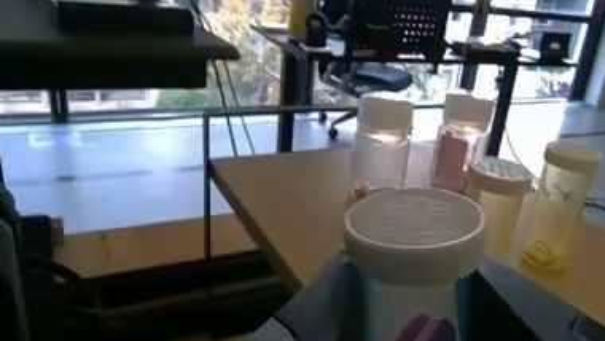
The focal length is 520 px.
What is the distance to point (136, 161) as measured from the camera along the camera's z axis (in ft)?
9.255

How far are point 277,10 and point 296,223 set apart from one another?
11.458 ft

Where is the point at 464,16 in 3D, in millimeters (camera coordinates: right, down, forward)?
(1334, -1266, 4137)

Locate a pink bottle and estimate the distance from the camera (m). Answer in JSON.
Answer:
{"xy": [408, 327], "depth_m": 0.087}

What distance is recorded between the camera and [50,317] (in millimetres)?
369

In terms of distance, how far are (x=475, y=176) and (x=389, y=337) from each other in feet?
0.418

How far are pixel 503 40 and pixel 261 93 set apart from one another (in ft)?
5.451

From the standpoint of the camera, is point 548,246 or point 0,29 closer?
point 548,246

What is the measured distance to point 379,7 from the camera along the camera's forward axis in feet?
6.674

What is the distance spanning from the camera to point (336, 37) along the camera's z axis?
7.427 feet

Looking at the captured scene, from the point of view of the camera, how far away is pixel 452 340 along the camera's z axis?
0.088 m

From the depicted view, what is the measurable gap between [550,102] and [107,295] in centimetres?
497.7

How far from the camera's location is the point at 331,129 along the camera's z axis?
3545mm

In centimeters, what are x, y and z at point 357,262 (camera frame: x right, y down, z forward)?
(1.0, 1.6, 9.1)

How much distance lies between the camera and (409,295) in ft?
0.281

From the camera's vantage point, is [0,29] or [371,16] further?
[371,16]

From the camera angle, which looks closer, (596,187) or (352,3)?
(352,3)

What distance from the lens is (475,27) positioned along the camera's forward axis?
4.131 m
